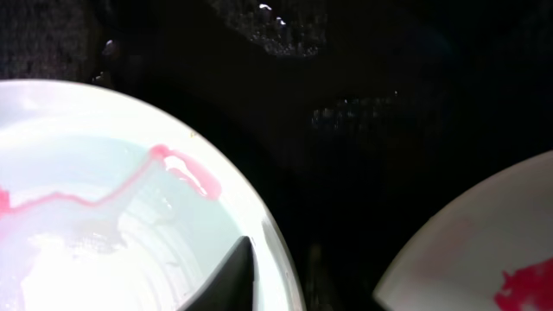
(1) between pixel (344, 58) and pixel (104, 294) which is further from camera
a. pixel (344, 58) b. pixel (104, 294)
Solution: b. pixel (104, 294)
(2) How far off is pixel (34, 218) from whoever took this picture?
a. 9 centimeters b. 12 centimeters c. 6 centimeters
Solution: b. 12 centimeters
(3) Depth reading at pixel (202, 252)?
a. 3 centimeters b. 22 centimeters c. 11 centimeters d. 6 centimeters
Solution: c. 11 centimeters
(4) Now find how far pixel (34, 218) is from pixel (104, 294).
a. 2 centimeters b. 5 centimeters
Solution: b. 5 centimeters
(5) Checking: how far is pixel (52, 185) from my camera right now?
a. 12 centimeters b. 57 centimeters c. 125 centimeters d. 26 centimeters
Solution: a. 12 centimeters
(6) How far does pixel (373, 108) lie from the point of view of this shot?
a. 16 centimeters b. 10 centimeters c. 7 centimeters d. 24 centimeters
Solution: b. 10 centimeters
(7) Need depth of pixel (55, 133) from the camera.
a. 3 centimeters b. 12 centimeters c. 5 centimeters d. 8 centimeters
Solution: b. 12 centimeters
